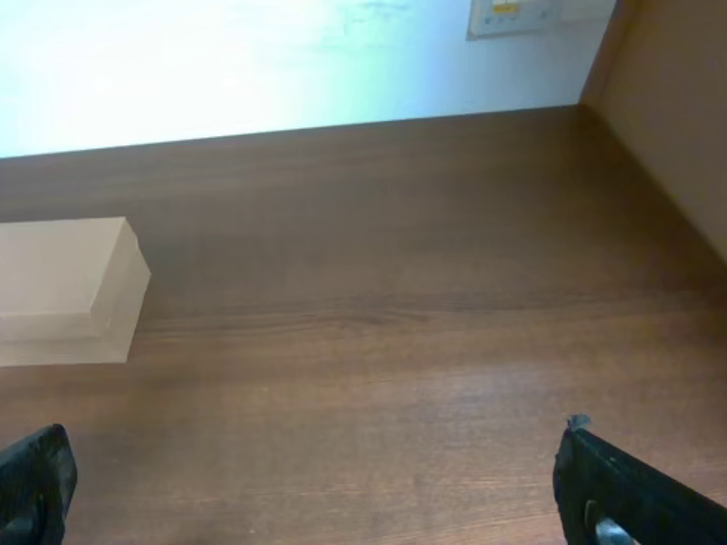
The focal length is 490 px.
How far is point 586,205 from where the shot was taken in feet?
2.342

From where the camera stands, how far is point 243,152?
79.9cm

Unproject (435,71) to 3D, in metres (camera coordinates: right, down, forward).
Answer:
(0.115, -0.327, 0.812)

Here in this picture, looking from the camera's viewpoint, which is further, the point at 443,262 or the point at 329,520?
the point at 443,262

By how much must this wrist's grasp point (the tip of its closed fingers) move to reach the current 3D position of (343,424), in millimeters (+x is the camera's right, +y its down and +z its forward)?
(-12, 116, 394)

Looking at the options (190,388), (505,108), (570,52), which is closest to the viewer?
(190,388)

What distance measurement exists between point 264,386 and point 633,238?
508 mm

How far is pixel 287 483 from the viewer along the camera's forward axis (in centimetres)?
44.9

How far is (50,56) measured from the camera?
681mm

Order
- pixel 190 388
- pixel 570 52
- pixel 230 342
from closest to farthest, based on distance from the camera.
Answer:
pixel 190 388 < pixel 230 342 < pixel 570 52

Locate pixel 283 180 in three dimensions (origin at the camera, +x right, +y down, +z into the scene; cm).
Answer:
(-12.3, -14.1, 74.9)

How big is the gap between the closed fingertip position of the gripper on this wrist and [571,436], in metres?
0.048

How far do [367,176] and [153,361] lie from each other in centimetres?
41.0

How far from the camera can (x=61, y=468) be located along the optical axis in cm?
8.6

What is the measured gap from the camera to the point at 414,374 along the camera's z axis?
527 millimetres

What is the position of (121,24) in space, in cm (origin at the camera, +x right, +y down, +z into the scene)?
(-34.7, -35.7, 67.0)

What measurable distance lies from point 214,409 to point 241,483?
8.3 cm

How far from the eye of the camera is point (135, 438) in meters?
0.471

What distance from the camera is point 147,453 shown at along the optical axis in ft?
1.514

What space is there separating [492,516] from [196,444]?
0.281m

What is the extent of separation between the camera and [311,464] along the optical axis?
0.461 metres

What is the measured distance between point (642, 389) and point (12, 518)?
1.865 feet

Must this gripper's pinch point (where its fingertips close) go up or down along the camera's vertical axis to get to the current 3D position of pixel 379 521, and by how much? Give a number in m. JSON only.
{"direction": "down", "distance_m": 0.183}

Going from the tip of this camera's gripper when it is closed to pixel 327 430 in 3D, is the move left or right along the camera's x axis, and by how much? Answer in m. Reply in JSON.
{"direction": "left", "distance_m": 0.026}

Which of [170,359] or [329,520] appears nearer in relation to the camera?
[329,520]

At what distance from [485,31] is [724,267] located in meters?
0.465

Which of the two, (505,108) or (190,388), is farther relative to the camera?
(505,108)
